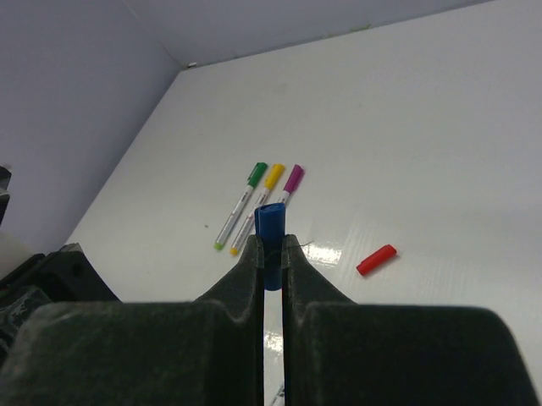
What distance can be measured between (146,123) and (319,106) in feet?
1.522

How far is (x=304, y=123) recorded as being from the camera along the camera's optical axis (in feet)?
1.633

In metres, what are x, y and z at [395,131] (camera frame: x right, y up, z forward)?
(0.146, 0.093, 0.405)

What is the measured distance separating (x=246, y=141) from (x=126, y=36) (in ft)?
1.522

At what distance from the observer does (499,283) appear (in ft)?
0.887

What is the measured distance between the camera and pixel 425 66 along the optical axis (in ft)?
1.430

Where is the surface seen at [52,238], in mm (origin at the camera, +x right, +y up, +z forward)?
(-468, -66, 685)

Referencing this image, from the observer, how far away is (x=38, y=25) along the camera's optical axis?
624mm

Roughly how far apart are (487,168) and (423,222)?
81mm

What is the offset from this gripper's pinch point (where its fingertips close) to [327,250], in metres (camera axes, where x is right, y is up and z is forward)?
(0.057, -0.032, 0.216)

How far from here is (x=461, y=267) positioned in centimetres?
29.1

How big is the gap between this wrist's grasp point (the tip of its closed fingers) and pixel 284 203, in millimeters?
280

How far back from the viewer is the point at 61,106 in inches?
26.42

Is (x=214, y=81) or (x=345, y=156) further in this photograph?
(x=214, y=81)

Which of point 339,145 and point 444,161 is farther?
point 339,145

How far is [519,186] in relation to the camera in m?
0.301

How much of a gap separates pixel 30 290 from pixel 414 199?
0.327 metres

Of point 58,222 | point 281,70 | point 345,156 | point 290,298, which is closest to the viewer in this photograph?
point 290,298

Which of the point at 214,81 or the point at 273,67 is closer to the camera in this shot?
the point at 273,67

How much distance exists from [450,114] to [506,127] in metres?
0.059

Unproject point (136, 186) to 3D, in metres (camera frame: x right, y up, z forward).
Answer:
(-0.273, 0.041, 0.647)

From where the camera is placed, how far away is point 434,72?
423 mm

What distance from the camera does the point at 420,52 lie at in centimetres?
45.5

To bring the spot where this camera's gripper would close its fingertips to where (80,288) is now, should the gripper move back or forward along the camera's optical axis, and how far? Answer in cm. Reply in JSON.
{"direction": "forward", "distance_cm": 2.2}

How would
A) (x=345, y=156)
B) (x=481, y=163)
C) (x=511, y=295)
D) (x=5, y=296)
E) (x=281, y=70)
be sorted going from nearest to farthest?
1. (x=5, y=296)
2. (x=511, y=295)
3. (x=481, y=163)
4. (x=345, y=156)
5. (x=281, y=70)

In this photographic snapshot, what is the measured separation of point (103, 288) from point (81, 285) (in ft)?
0.043

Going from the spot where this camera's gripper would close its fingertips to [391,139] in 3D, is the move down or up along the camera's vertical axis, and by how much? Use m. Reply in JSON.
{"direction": "up", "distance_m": 0.099}
